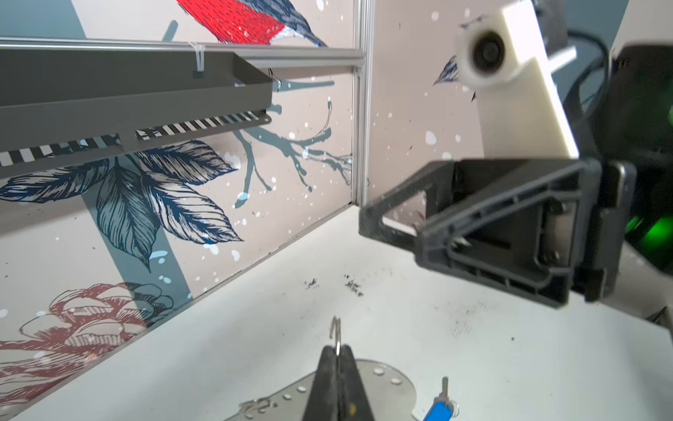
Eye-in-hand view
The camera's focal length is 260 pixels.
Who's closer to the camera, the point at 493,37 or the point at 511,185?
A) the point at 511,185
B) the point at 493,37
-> A)
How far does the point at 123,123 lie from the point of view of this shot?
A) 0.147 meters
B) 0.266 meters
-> B)
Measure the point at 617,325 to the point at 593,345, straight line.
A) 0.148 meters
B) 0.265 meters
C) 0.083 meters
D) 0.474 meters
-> C)
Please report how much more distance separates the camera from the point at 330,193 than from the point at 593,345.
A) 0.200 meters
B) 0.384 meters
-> B)
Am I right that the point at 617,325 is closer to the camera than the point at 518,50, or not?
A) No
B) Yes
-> A)
